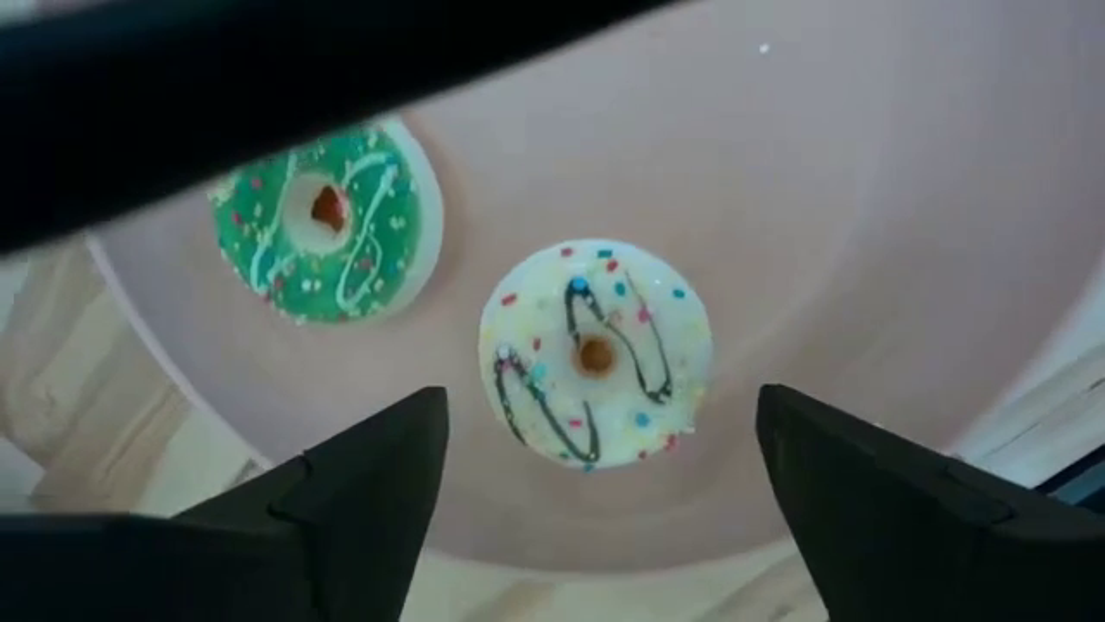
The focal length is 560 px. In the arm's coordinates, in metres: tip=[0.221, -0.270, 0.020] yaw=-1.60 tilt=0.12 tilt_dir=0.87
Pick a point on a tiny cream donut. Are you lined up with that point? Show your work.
Tiny cream donut: pixel (593, 353)
Where the gripper would land: (608, 405)
Offset right in the image ≈ -0.003 m
Offset up in the image ≈ 0.011 m
Image right, in the arm's axes = (cos(yaw), sin(yaw)) = (cos(-1.60), sin(-1.60)) = (-0.029, -1.000)
Image up, in the arm's axes = (-sin(yaw), cos(yaw)) = (1.000, -0.029)
Move = offset right · image right + offset up · image up = -0.003 · (-0.029, -1.000) + 0.011 · (1.000, -0.029) = (0.011, 0.003) m
New position = tip + move = (0.221, -0.270) + (0.011, 0.003) = (0.232, -0.267) m
Length of the move = √(0.011² + 0.003²) = 0.011 m
Lined up (within 0.02 m)? 0.011 < 0.02, so yes
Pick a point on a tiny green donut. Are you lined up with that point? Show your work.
Tiny green donut: pixel (328, 218)
Where the gripper would land: (608, 405)
Offset right in the image ≈ -0.060 m
Offset up in the image ≈ 0.036 m
Image right, in the arm's axes = (cos(yaw), sin(yaw)) = (cos(-1.60), sin(-1.60)) = (-0.029, -1.000)
Image up, in the arm's axes = (-sin(yaw), cos(yaw)) = (1.000, -0.029)
Move = offset right · image right + offset up · image up = -0.060 · (-0.029, -1.000) + 0.036 · (1.000, -0.029) = (0.038, 0.059) m
New position = tip + move = (0.221, -0.270) + (0.038, 0.059) = (0.259, -0.211) m
Length of the move = √(0.038² + 0.059²) = 0.070 m
Lined up (within 0.02 m)? 0.070 ≥ 0.02, so no
